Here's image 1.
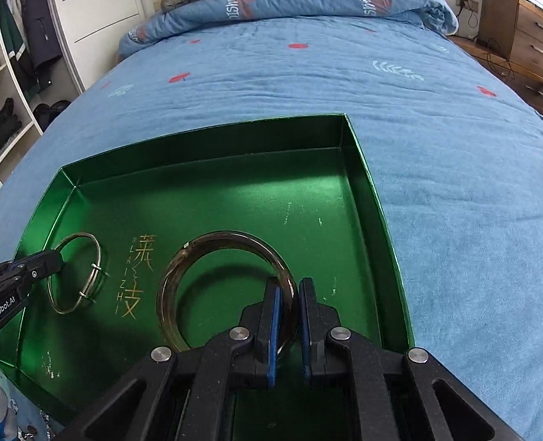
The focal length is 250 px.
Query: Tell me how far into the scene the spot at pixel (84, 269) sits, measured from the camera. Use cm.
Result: 15.8 cm
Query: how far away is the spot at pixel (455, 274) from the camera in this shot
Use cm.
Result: 12.1 cm
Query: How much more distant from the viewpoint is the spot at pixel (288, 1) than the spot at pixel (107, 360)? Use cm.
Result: 59.2 cm
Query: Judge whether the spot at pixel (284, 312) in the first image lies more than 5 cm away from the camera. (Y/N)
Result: Y
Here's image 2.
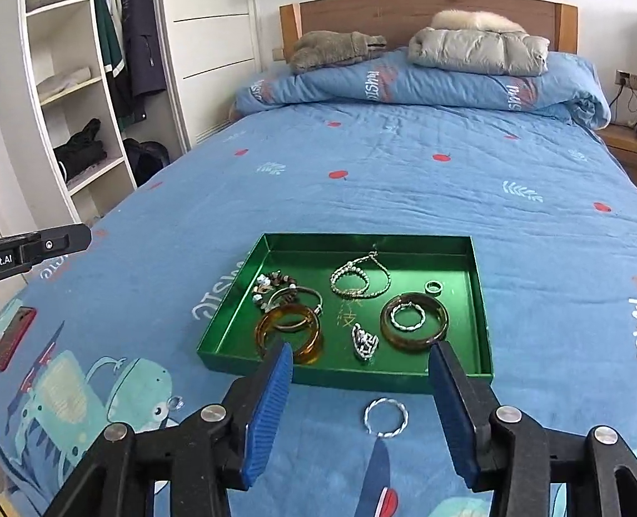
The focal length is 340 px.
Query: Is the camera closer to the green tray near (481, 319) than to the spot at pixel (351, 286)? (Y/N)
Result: Y
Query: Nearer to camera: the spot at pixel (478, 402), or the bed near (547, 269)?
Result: the spot at pixel (478, 402)
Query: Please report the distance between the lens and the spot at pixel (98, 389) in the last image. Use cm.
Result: 35.9 cm
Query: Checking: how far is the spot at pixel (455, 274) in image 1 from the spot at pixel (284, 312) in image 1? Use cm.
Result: 10.7 cm
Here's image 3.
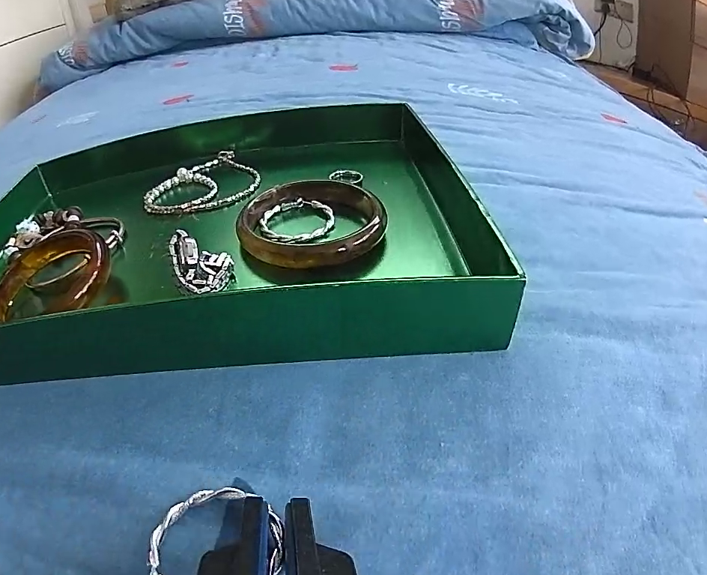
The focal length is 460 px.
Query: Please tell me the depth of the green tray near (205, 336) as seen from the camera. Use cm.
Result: 15.7 cm
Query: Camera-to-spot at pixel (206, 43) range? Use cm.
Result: 111.3 cm
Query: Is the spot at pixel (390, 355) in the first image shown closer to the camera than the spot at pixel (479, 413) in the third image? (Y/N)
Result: Y
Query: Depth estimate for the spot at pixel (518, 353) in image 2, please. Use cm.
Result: 30.8 cm
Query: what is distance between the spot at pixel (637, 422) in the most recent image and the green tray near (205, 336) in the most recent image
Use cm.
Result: 16.5 cm
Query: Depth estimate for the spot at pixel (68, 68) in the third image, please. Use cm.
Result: 107.9 cm
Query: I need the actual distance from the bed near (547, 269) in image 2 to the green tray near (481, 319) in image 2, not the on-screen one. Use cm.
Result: 16.9 cm
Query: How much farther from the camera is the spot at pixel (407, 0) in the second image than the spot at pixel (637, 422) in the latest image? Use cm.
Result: 115.0 cm
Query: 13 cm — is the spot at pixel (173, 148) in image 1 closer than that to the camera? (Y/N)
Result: N
